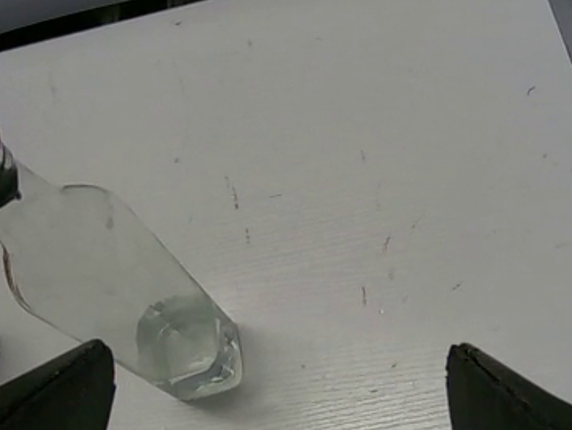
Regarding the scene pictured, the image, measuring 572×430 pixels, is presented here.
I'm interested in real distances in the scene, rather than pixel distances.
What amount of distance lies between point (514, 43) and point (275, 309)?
0.952 ft

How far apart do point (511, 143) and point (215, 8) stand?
308 millimetres

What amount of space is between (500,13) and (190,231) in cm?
31.4

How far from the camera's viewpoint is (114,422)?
0.429m

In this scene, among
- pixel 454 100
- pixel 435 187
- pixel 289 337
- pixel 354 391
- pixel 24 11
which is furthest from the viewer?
pixel 24 11

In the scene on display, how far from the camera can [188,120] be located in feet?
1.805

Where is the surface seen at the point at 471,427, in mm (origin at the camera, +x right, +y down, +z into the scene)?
(38, 44, 122)

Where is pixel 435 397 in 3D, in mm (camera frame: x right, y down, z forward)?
(97, 118, 387)

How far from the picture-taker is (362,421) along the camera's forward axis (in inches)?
15.35

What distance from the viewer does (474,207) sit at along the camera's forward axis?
0.448m

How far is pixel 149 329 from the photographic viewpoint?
1.059 ft

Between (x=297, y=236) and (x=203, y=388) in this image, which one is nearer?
(x=203, y=388)

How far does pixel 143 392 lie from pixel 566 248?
0.313 metres

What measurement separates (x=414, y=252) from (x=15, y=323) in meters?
0.317

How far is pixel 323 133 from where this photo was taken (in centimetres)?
51.1

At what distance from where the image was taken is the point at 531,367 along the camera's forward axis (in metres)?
0.383

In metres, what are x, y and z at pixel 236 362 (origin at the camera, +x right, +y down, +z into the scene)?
(-0.034, 0.101, 0.418)

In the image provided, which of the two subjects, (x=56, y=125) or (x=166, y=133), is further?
(x=56, y=125)

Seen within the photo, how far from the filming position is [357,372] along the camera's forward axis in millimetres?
407

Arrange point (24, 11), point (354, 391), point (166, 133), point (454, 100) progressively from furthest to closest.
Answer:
1. point (24, 11)
2. point (166, 133)
3. point (454, 100)
4. point (354, 391)

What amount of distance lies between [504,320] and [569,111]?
176mm

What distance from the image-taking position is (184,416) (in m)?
0.420
